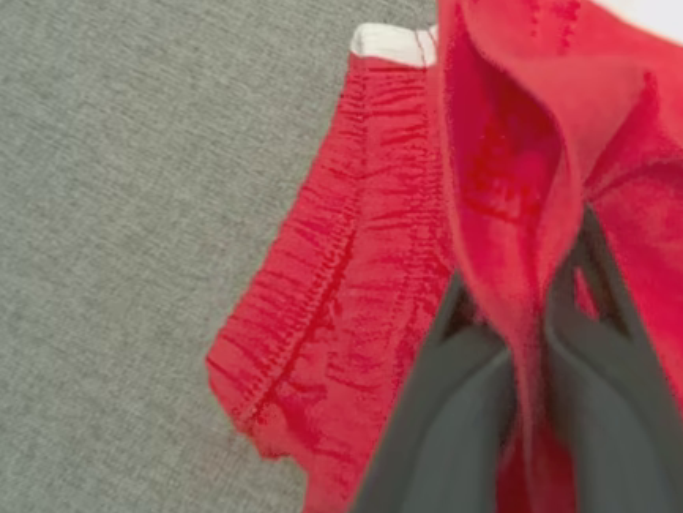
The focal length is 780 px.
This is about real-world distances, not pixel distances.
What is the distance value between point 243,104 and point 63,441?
0.09m

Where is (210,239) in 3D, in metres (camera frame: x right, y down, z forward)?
(-0.032, -0.005, 0.211)

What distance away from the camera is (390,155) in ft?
0.55

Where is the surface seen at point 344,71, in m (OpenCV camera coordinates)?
(0.001, -0.050, 0.210)

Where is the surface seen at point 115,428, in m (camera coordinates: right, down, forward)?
(-0.053, 0.041, 0.211)

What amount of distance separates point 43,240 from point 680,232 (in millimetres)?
162

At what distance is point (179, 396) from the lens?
20.8 centimetres

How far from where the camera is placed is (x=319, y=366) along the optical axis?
0.17 metres

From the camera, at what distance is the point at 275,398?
0.18 m

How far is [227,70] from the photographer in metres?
0.22

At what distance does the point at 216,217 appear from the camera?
0.21 meters

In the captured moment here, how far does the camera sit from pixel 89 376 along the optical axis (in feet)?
0.70

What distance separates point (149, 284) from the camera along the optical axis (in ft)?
0.70

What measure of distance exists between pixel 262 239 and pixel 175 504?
0.07 m

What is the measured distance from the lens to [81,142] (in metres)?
0.22
